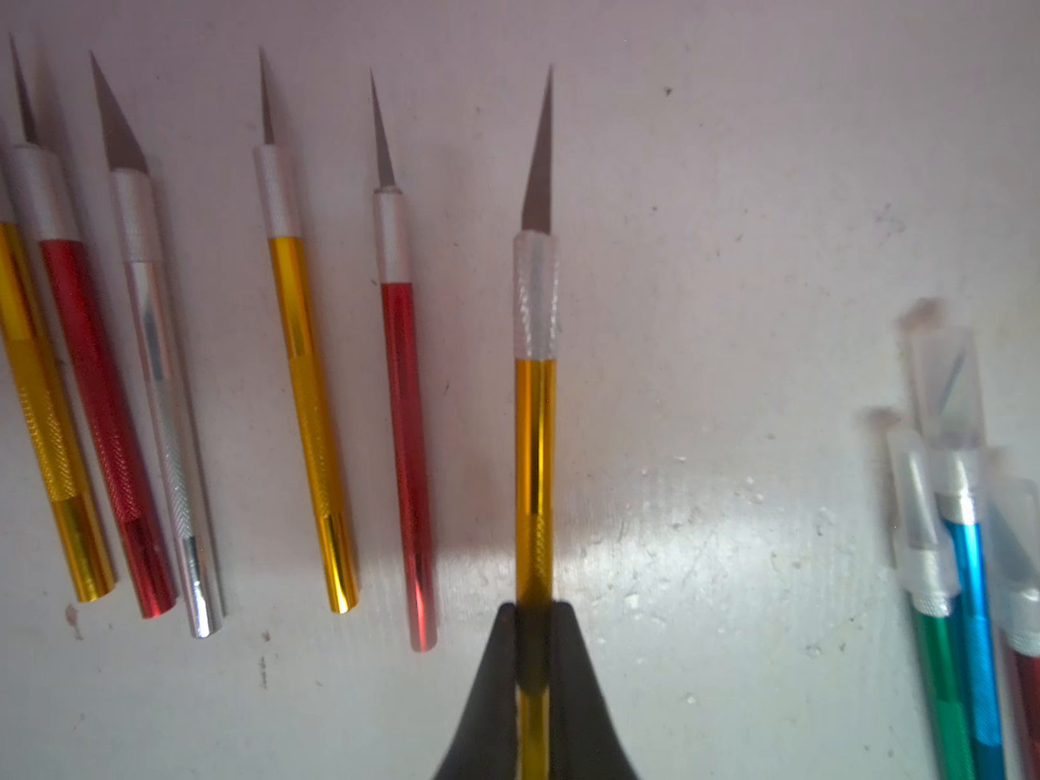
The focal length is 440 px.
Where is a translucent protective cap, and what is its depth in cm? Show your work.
Pixel: (924, 554)
Edge pixels: (902, 426), (935, 616)
Apparent size = sqrt((935 - 902)**2 + (616 - 426)**2) = 193 px
Actual size ~ 5.0 cm
Distance from the camera = focal length * actual size / apparent size = 440 * 5.0 / 193 = 11.4 cm
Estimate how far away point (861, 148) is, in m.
0.106
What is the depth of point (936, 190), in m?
0.108
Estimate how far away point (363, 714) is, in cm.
13.0
